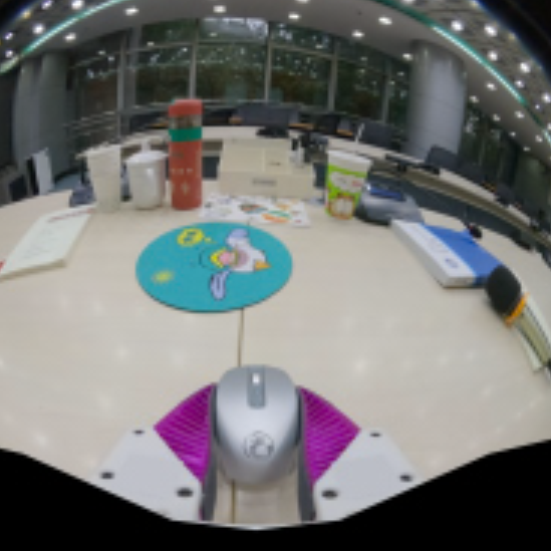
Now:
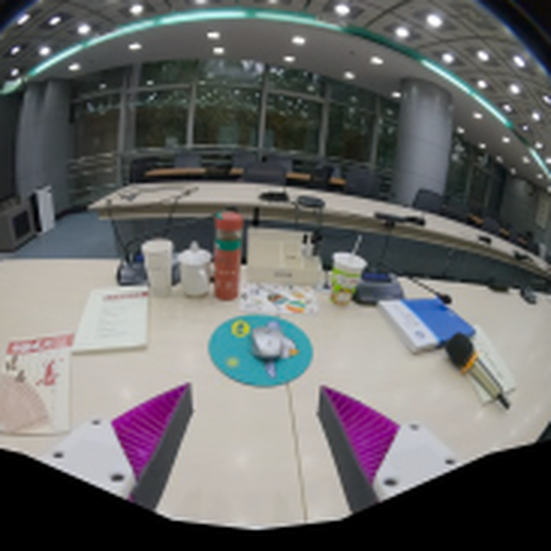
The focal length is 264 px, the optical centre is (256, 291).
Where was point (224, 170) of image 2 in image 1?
[224, 118]
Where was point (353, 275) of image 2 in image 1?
[356, 174]
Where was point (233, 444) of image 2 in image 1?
[124, 403]
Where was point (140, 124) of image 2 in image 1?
[142, 87]
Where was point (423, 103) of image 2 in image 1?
[435, 66]
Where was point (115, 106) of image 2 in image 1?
[116, 70]
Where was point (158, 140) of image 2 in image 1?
[159, 96]
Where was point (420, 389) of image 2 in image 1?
[458, 338]
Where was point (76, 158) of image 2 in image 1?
[75, 120]
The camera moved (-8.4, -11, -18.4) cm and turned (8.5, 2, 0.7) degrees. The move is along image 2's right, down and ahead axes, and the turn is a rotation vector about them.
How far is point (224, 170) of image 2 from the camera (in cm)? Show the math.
In image 1: (224, 118)
Lens distortion: too large to triangulate
Depth ≈ 274.1 cm
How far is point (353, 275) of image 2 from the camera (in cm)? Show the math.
In image 1: (356, 174)
Lens distortion: too large to triangulate
Depth ≈ 64.6 cm
